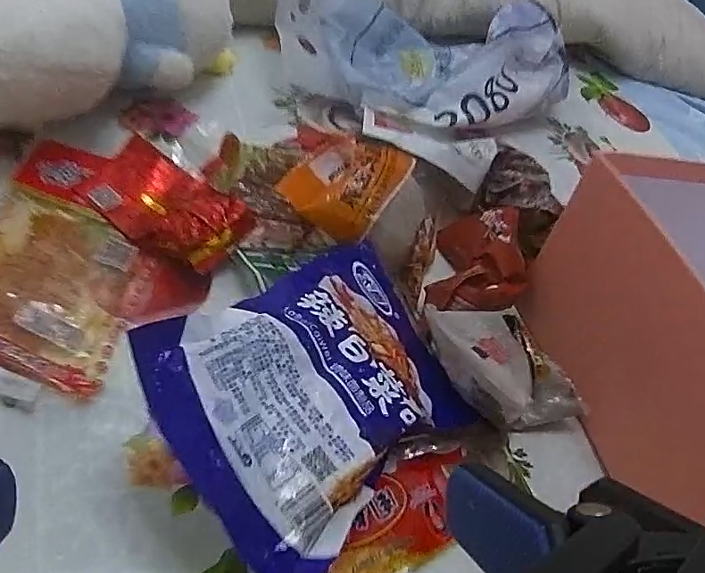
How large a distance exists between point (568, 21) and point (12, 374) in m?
0.678

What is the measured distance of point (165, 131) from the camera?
43.0 cm

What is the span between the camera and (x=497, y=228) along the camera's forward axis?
0.395 m

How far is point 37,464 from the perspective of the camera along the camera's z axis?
25.6 cm

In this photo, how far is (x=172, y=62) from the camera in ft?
1.347

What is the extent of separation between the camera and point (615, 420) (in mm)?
345

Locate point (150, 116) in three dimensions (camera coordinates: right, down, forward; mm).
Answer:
(-137, -119, 438)

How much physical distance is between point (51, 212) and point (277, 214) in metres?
0.133

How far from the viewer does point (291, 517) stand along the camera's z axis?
0.758 ft

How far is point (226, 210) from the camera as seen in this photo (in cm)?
36.8

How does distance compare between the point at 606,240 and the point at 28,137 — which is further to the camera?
the point at 28,137

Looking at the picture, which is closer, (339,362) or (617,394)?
(339,362)

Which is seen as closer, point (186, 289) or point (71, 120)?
point (186, 289)

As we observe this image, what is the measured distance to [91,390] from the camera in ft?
0.944

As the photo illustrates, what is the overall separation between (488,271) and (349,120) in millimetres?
185

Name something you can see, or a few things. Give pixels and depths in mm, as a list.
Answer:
- blue snack bag (306, 376): 273 mm

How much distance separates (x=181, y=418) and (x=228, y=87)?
333mm

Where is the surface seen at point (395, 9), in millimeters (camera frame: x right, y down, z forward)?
(48, -258, 589)
